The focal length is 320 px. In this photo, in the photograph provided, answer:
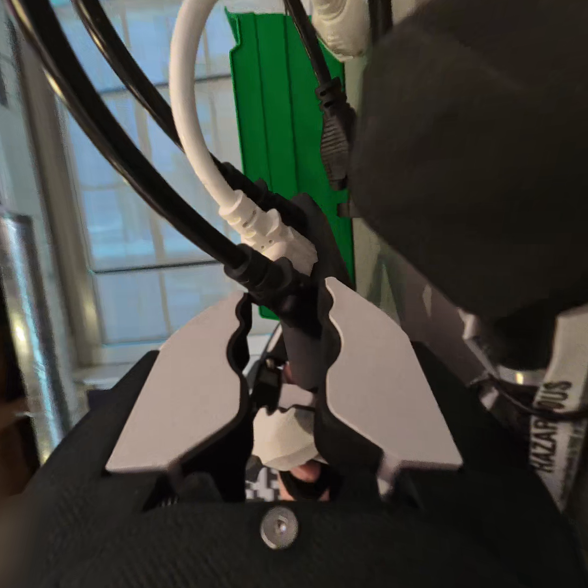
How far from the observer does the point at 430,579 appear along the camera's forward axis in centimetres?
4.4

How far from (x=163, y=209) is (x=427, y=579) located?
0.100 meters

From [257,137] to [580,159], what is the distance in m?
0.301

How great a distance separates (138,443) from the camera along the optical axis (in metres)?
0.065

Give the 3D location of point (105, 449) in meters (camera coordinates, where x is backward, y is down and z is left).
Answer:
(-0.064, 0.032, 0.039)

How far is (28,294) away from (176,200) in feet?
9.320

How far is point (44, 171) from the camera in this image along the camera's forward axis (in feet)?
8.960

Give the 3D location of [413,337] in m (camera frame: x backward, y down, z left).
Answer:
(-0.166, 0.023, -0.062)

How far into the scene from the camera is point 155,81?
109.90 inches

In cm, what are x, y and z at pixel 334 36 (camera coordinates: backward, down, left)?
(-16.3, -12.7, -2.0)

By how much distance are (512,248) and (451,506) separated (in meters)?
0.045

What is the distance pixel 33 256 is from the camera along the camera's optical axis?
7.386 feet

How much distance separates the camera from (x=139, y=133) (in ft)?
9.348

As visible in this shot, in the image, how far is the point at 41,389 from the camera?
2305mm

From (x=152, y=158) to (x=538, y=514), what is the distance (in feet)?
11.015

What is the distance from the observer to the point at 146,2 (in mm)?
2713

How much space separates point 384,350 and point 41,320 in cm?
290.5

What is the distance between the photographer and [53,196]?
2.776 metres
